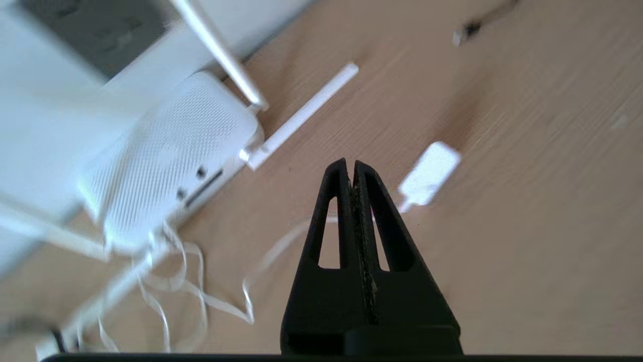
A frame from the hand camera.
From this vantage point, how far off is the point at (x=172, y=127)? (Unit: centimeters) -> approximately 38.2 cm
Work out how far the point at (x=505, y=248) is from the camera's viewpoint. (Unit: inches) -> approximately 12.6 in
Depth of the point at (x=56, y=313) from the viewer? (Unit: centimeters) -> approximately 37.0 cm
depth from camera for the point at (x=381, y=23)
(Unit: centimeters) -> approximately 43.5 cm
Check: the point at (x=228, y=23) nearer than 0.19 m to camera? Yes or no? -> no
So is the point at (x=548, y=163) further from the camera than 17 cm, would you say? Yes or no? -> yes
